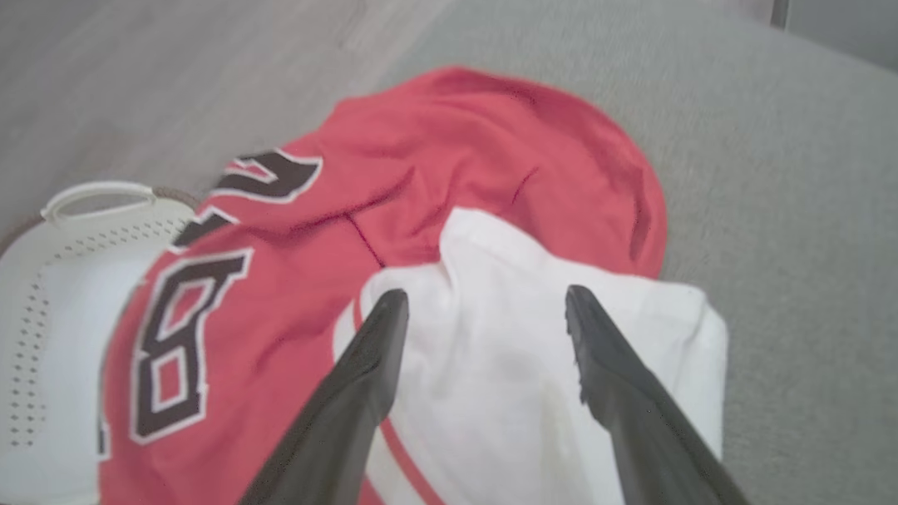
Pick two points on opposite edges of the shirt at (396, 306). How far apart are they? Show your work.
Physical size ≈ 20.4 cm
Edge pixels: (126, 306), (709, 306)
Size in the image = 709 - 126 = 583 px
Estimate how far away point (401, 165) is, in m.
0.19
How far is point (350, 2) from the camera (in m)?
0.80
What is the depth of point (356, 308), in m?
0.13
